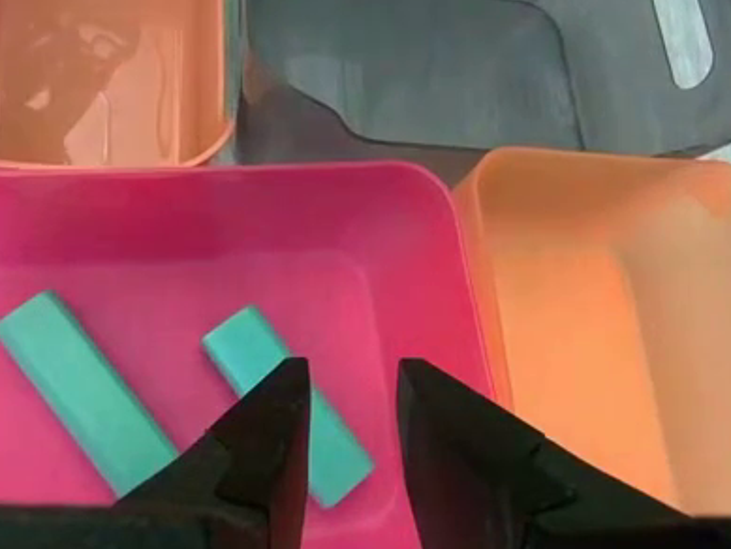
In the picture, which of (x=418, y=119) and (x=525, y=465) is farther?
(x=418, y=119)

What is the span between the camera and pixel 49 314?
196 millimetres

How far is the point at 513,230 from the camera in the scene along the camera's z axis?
0.947ft

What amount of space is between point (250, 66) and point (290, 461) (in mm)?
159

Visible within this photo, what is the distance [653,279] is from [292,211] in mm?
183

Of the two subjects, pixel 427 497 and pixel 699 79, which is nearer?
pixel 427 497

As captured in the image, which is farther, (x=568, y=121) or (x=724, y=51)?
(x=568, y=121)

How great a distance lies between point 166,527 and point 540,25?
14.03 inches

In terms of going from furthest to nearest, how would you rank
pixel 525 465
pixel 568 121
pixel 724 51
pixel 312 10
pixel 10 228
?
1. pixel 568 121
2. pixel 312 10
3. pixel 724 51
4. pixel 10 228
5. pixel 525 465

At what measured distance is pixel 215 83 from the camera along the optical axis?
0.749ft

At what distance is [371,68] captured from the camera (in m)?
0.29

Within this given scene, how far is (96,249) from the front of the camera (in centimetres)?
21.1

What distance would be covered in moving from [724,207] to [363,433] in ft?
0.57

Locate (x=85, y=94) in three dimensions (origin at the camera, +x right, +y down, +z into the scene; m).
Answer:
(-0.116, -0.075, 0.240)

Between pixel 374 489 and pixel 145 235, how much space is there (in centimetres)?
12.9

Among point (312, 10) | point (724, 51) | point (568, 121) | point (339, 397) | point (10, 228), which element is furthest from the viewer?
point (568, 121)

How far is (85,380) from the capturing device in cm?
19.4

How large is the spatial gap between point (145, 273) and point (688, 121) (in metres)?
0.23

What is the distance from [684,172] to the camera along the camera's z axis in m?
0.26

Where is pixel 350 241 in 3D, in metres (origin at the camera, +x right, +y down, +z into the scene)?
(-0.007, -0.013, 0.250)

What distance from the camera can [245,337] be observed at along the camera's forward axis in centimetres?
21.9

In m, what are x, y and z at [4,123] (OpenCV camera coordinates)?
(-0.143, -0.061, 0.225)

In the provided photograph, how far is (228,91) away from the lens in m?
0.21
